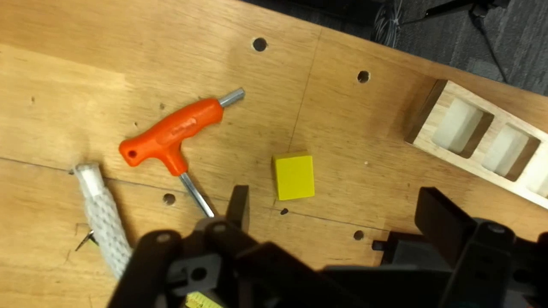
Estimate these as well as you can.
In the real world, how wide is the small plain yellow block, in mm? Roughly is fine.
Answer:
Edge to edge, the small plain yellow block spans 27 millimetres.
